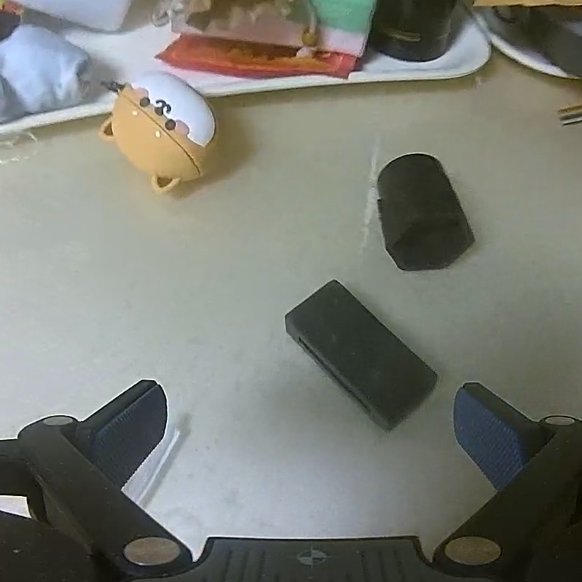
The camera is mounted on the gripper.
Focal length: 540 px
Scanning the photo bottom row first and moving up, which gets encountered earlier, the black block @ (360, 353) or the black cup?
the black block
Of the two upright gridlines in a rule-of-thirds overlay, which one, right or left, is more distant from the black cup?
left
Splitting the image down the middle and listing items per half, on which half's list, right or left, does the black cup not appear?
left
